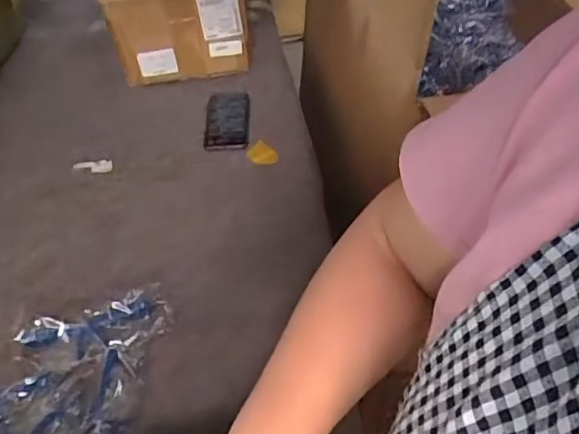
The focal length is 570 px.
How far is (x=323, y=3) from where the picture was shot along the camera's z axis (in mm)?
1171

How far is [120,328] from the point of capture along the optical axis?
71.5 centimetres

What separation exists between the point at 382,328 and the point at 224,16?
0.852 metres

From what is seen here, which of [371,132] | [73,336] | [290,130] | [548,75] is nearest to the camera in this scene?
[548,75]

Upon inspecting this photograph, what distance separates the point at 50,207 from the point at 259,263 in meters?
0.361

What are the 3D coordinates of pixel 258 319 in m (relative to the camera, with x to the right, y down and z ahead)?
(-0.039, 0.133, 0.746)

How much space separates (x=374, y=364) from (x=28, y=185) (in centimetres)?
77.8

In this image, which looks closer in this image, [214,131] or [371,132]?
[214,131]

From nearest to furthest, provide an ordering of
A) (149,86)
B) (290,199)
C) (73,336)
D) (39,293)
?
(73,336) → (39,293) → (290,199) → (149,86)

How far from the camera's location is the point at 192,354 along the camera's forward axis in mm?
697

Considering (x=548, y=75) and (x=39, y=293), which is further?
(x=39, y=293)

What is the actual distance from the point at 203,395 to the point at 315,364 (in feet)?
0.934

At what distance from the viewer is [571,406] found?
0.193 m

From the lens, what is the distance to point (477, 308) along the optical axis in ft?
0.845

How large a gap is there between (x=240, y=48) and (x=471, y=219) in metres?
0.906

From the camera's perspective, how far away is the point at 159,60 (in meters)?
1.188

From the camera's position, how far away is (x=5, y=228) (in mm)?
885

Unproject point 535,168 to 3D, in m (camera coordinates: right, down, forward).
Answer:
(0.105, -0.021, 0.238)

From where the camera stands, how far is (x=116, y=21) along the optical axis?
3.717 feet

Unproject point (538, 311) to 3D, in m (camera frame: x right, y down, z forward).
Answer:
(0.098, 0.037, 0.219)

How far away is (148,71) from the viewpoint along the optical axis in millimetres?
1209

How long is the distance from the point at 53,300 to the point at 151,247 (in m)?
0.150

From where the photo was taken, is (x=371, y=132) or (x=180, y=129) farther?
(x=371, y=132)
